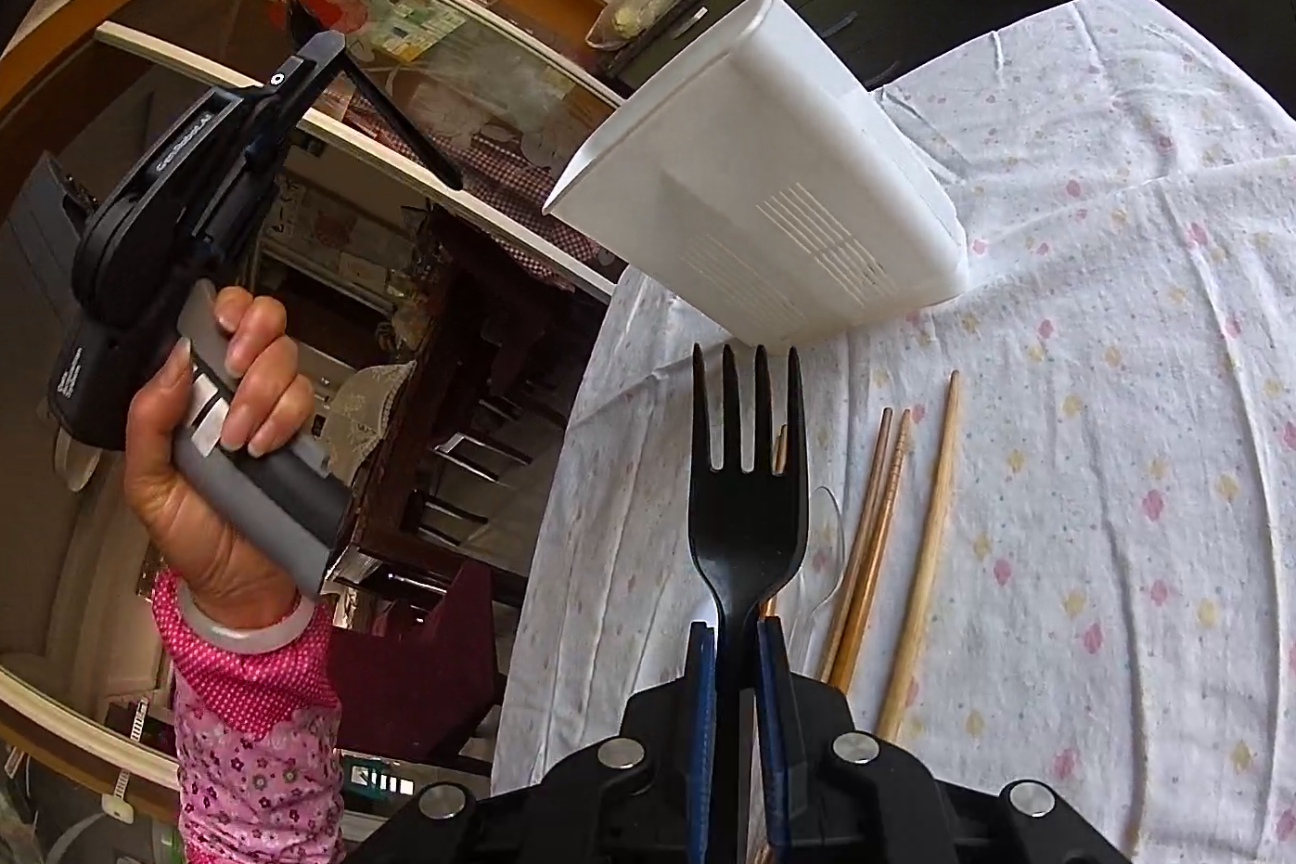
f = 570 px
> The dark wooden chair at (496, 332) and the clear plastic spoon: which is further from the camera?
dark wooden chair
